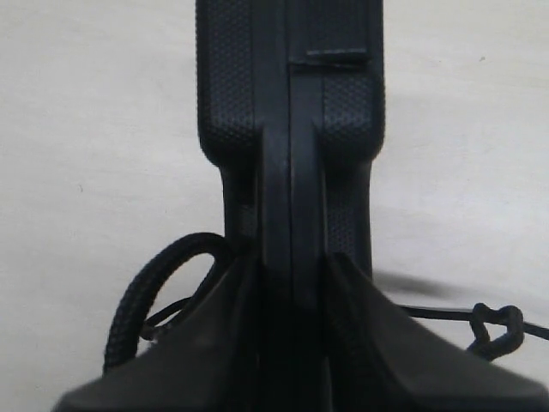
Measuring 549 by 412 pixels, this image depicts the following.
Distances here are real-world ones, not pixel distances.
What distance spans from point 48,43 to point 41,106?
5.3cm

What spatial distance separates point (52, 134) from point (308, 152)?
0.305 meters

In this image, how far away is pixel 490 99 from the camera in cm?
31.9

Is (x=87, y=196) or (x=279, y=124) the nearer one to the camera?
(x=279, y=124)

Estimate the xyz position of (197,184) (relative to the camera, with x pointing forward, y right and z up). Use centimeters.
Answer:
(33.6, -6.0, 0.4)

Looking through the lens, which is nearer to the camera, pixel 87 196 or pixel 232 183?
pixel 232 183

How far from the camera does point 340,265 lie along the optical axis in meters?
0.107

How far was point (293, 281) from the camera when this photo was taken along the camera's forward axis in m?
0.110

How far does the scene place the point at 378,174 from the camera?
0.324m

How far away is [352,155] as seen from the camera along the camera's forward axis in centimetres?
11.6

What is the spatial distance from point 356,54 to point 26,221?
32.9cm

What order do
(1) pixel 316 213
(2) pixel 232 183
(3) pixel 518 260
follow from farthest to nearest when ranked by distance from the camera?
(3) pixel 518 260 → (2) pixel 232 183 → (1) pixel 316 213

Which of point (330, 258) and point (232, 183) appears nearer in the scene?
point (330, 258)

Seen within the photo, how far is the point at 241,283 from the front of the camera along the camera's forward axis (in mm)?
98

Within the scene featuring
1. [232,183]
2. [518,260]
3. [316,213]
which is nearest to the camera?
[316,213]

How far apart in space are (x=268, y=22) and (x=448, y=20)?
261 mm

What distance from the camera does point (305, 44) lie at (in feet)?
0.378

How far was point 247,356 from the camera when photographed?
9.7cm

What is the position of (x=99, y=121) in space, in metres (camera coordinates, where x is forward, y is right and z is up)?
(0.345, -0.141, 0.055)

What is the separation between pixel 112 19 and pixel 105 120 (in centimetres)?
8.4

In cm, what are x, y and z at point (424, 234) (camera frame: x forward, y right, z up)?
(31.9, 11.3, -3.4)

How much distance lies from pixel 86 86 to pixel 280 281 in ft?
0.995

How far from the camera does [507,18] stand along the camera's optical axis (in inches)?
12.62
